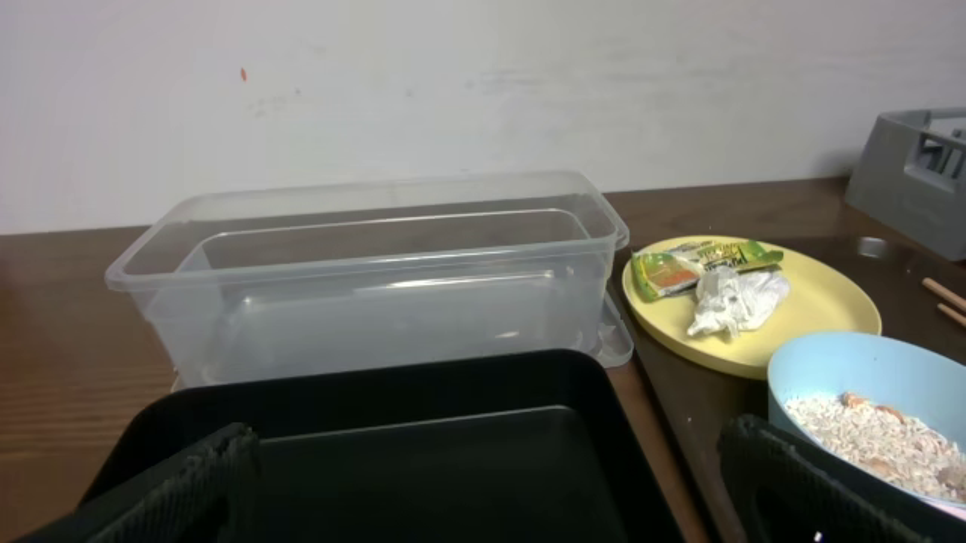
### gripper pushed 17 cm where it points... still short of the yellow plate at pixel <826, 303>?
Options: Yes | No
Yes

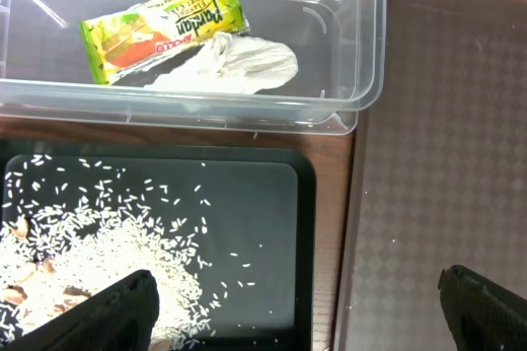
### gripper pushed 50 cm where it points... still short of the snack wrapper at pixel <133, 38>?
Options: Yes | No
No

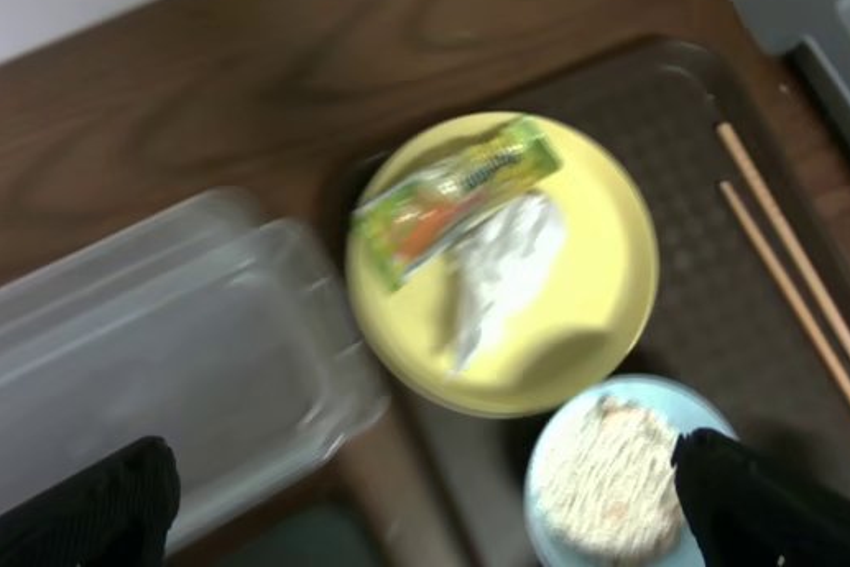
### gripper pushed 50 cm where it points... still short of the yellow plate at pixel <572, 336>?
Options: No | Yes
No

